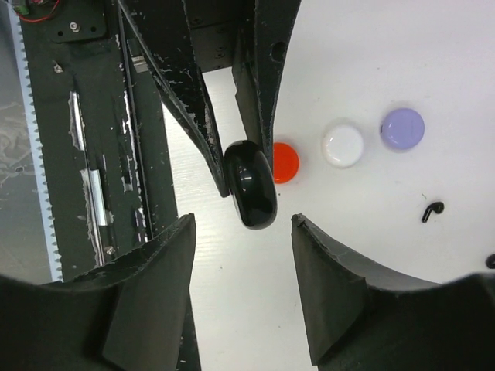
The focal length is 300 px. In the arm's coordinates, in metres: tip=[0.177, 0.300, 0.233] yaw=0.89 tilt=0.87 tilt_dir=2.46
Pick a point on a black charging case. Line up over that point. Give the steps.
Black charging case: pixel (250, 184)
Going straight down, the gripper lands at: (243, 220)
Offset right in the picture ≈ 0.003 m
Offset up in the picture ≈ 0.018 m
Picture right, in the arm's axes = (cos(yaw), sin(yaw)) = (cos(0.89), sin(0.89)) = (0.629, 0.777)
Picture up, in the arm's axes = (-sin(yaw), cos(yaw)) = (-0.777, 0.629)
Move = offset right · picture right + offset up · picture up = 0.003 · (0.629, 0.777) + 0.018 · (-0.777, 0.629) = (-0.012, 0.014) m
Goal = tip + move = (0.177, 0.300) + (-0.012, 0.014) = (0.165, 0.314) m
Length of the move = √((-0.012)² + 0.014²) = 0.018 m
Lined up before the move (within 0.02 m)? 0.018 < 0.02, so yes
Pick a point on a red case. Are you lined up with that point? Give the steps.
Red case: pixel (285, 162)
Going straight down, the gripper lands at: (243, 220)
Offset right in the picture ≈ 0.047 m
Offset up in the picture ≈ 0.041 m
Picture right, in the arm's axes = (cos(yaw), sin(yaw)) = (cos(0.89), sin(0.89)) = (0.629, 0.777)
Picture up, in the arm's axes = (-sin(yaw), cos(yaw)) = (-0.777, 0.629)
Move = offset right · picture right + offset up · picture up = 0.047 · (0.629, 0.777) + 0.041 · (-0.777, 0.629) = (-0.002, 0.062) m
Goal = tip + move = (0.177, 0.300) + (-0.002, 0.062) = (0.175, 0.362) m
Length of the move = √((-0.002)² + 0.062²) = 0.062 m
Lined up (within 0.02 m)? 0.062 ≥ 0.02, so no
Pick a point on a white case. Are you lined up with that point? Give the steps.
White case: pixel (343, 144)
Going straight down, the gripper lands at: (243, 220)
Offset right in the picture ≈ 0.115 m
Offset up in the picture ≈ 0.062 m
Picture right, in the arm's axes = (cos(yaw), sin(yaw)) = (cos(0.89), sin(0.89)) = (0.629, 0.777)
Picture up, in the arm's axes = (-sin(yaw), cos(yaw)) = (-0.777, 0.629)
Move = offset right · picture right + offset up · picture up = 0.115 · (0.629, 0.777) + 0.062 · (-0.777, 0.629) = (0.024, 0.128) m
Goal = tip + move = (0.177, 0.300) + (0.024, 0.128) = (0.201, 0.428) m
Length of the move = √(0.024² + 0.128²) = 0.130 m
Lined up (within 0.02 m)? 0.130 ≥ 0.02, so no
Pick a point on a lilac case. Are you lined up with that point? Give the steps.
Lilac case: pixel (402, 128)
Going straight down, the gripper lands at: (243, 220)
Offset right in the picture ≈ 0.184 m
Offset up in the picture ≈ 0.081 m
Picture right, in the arm's axes = (cos(yaw), sin(yaw)) = (cos(0.89), sin(0.89)) = (0.629, 0.777)
Picture up, in the arm's axes = (-sin(yaw), cos(yaw)) = (-0.777, 0.629)
Move = offset right · picture right + offset up · picture up = 0.184 · (0.629, 0.777) + 0.081 · (-0.777, 0.629) = (0.053, 0.194) m
Goal = tip + move = (0.177, 0.300) + (0.053, 0.194) = (0.230, 0.494) m
Length of the move = √(0.053² + 0.194²) = 0.201 m
Lined up (within 0.02 m)? 0.201 ≥ 0.02, so no
